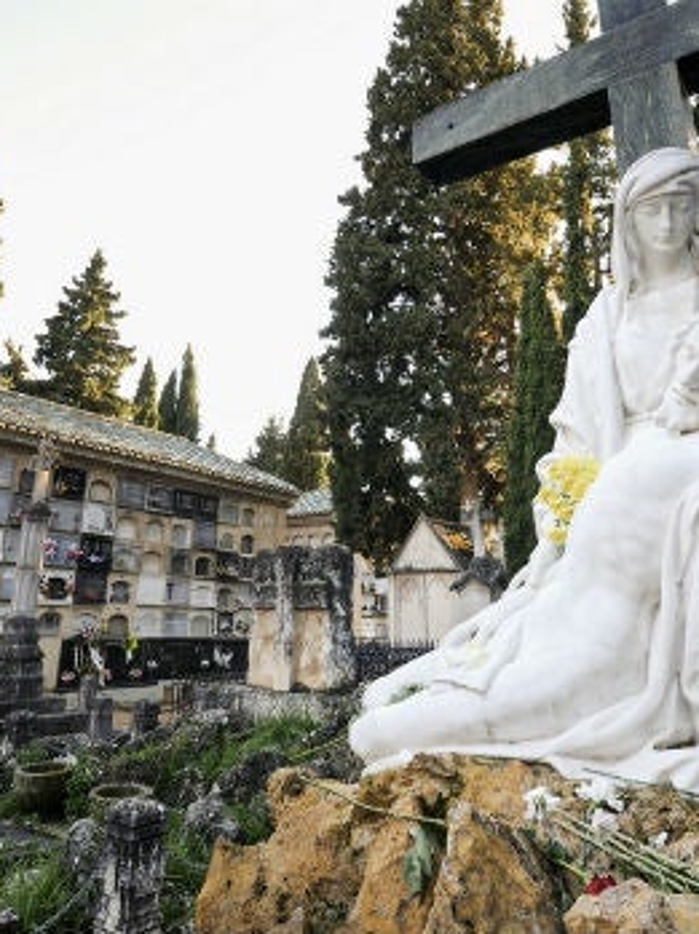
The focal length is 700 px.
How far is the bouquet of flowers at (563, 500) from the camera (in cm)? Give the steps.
Edge pixels: (592, 458), (551, 542)
Actual size ~ 41.2 cm
Apparent size = sqrt((592 - 551)**2 + (542 - 458)**2) = 93 px
Distance = focal length * actual size / apparent size = 700 * 41.2 / 93 = 310.1 cm
